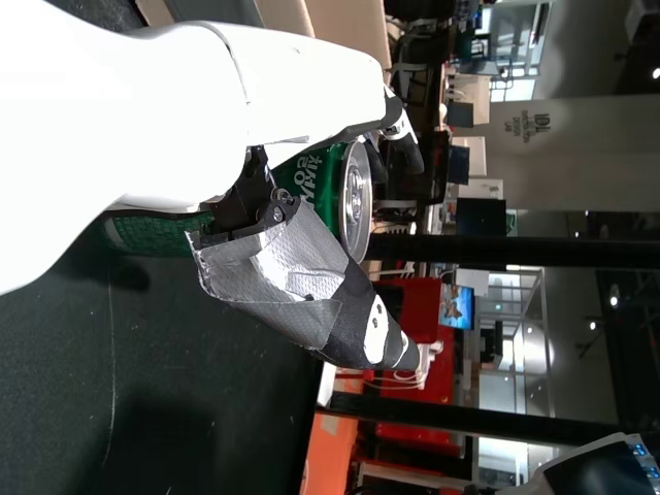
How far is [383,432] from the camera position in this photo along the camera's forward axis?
3.94 metres

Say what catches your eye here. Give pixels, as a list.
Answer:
- pale pillar [578, 150]

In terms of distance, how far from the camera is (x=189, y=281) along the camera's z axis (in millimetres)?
256

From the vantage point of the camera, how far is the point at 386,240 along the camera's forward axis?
2.278 feet

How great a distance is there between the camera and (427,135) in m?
2.50
